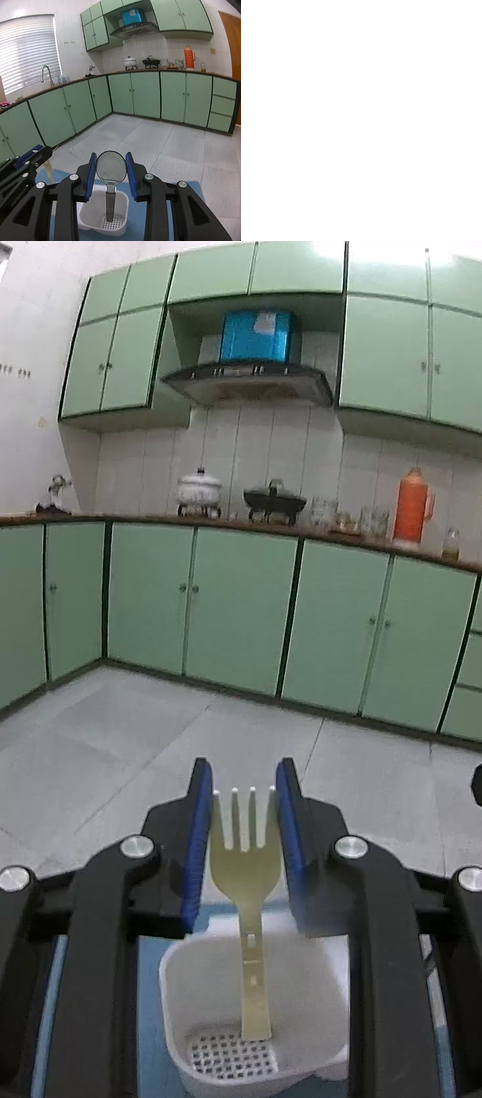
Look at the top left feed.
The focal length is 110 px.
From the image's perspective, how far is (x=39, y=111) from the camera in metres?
1.080

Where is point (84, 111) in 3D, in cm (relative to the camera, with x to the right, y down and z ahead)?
(-53.8, -14.0, 163.8)

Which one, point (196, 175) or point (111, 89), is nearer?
point (196, 175)

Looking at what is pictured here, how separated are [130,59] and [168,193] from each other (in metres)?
2.038

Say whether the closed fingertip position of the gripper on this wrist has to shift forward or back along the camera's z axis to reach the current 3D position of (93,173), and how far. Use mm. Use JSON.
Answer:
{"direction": "back", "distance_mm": 40}

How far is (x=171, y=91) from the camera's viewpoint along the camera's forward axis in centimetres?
140.5

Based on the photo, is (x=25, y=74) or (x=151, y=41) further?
(x=151, y=41)

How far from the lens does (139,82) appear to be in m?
1.635

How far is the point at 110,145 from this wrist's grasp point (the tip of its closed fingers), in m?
1.228

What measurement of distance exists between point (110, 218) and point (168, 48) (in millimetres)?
2187

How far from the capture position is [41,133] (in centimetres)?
113.6

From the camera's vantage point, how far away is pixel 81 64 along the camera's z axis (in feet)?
6.667

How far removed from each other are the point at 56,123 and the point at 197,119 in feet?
6.152

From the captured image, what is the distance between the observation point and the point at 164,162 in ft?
3.183

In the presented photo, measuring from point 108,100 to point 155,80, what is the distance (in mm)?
946

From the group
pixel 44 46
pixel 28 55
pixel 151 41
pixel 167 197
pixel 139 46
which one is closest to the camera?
pixel 167 197

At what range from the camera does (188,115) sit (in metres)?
1.382

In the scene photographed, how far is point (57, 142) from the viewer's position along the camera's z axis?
133.3cm

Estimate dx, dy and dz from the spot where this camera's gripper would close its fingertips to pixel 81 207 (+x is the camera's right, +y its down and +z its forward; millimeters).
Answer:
(-51, 95, 6)

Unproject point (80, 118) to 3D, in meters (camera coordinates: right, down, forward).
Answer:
(-0.588, -0.029, 1.588)

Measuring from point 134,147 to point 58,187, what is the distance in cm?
121.4

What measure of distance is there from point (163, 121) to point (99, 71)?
178.6 centimetres

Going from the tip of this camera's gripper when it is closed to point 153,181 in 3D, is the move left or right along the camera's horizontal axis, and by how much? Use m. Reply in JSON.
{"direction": "right", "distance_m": 0.035}

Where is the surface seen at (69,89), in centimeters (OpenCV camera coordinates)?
(-66.4, -42.9, 136.6)

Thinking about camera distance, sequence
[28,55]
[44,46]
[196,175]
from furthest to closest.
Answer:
[44,46] → [28,55] → [196,175]

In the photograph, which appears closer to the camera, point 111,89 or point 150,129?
point 150,129

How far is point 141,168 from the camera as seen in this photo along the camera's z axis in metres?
0.092
